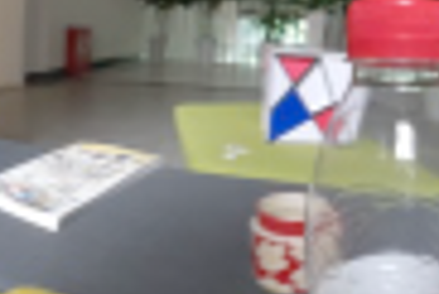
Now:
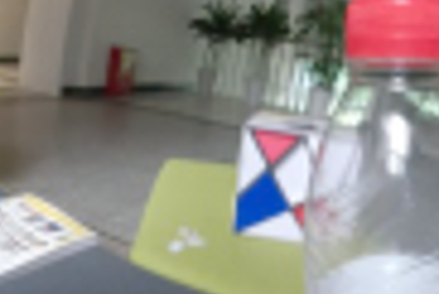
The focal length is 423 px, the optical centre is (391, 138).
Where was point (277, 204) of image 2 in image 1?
[301, 115]
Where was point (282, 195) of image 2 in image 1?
[305, 107]
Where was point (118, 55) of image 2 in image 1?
[74, 36]
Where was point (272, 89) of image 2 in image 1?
[221, 47]
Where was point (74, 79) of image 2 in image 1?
[35, 66]
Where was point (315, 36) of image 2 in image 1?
out of view
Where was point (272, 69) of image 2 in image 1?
[219, 28]
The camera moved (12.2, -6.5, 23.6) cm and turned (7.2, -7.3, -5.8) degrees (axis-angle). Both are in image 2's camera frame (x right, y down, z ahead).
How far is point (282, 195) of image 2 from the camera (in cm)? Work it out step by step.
Match in image 1: (305, 107)
Lens distortion: small
Corrected for the turn = (305, 107) rotated by (-7.2, 7.3, 5.8) degrees = (361, 155)
Disparity in x = 361 - 282 = 79 px
Pixels from centre = 361 - 391 = -30 px
Depth = (focal length × move right - pixels from centre × move ahead) / disparity = (423 × 12.2 - (-30) × 23.6) / 79 = (5160.6 - (-708)) / 79 = 5868.6 / 79 = 74.3 cm
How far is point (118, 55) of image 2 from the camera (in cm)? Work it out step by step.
Match in image 1: (74, 36)
Lens distortion: too large to triangulate
Depth by eye ≈ 418.1 cm
